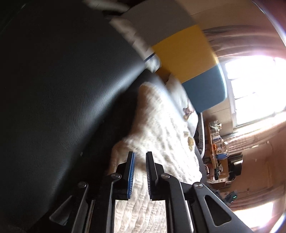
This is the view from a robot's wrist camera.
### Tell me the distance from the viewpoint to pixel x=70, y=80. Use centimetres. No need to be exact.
approx. 12 cm

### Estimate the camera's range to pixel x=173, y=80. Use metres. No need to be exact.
approx. 0.75 m

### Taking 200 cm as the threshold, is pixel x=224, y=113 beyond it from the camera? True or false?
false

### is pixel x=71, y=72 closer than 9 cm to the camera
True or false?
false

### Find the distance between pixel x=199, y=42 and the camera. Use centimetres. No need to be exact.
approx. 55 cm

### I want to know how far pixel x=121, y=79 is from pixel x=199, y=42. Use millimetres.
approx. 776 mm

